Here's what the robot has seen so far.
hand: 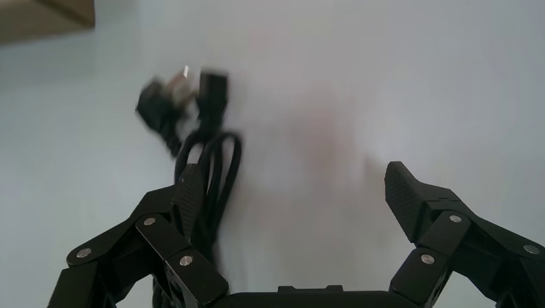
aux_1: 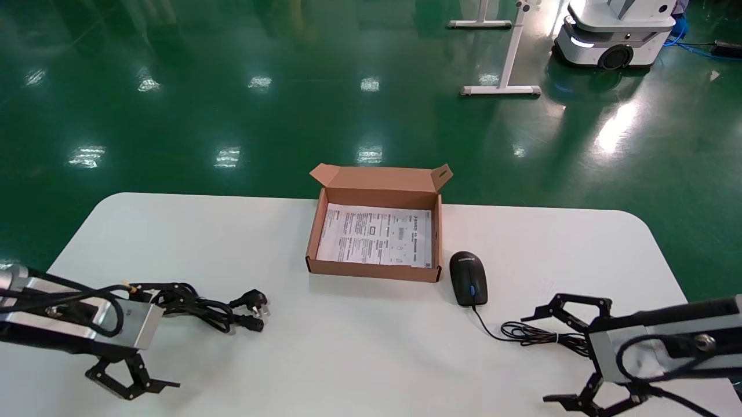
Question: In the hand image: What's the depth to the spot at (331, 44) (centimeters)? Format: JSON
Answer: {"answer_cm": 36.0}

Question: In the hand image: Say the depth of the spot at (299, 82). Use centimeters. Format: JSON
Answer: {"answer_cm": 36.4}

